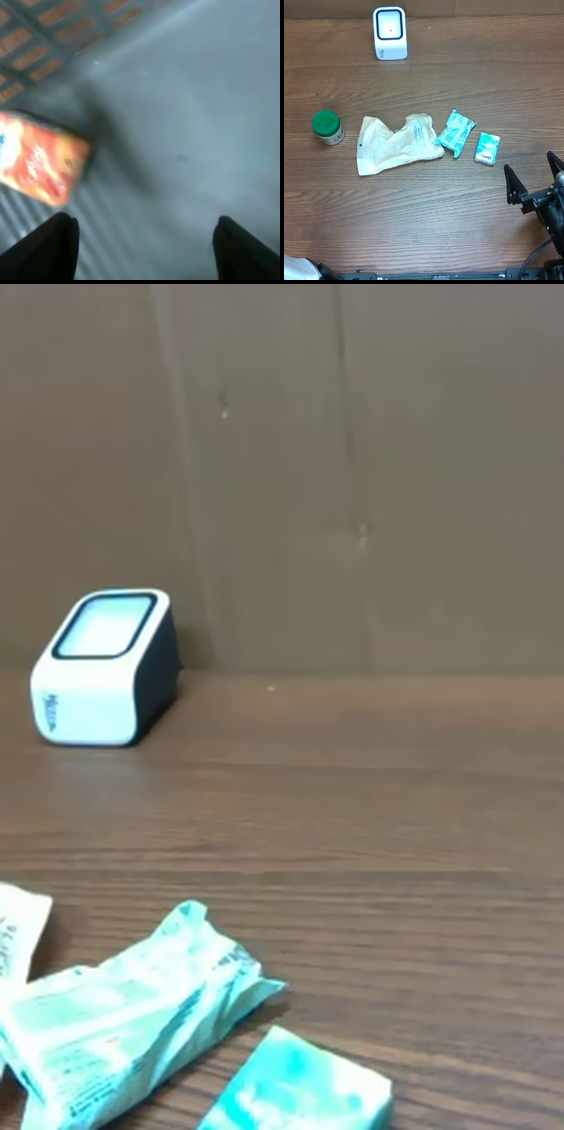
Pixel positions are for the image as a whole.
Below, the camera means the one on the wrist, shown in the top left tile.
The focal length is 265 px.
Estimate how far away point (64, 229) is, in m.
0.09
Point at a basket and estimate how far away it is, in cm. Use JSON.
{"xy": [247, 110], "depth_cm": 21.5}
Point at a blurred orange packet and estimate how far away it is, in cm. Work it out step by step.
Pixel: (32, 167)
Edges: (17, 191), (46, 124)
Size in pixels = √((46 - 17)² + (191 - 124)²) = 73 px
True size ≈ 5.5 cm
Depth = focal length × true size / size in pixels = 265 × 5.5 / 73 = 20.0 cm
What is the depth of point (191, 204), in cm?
21.8
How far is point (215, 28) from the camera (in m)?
0.22
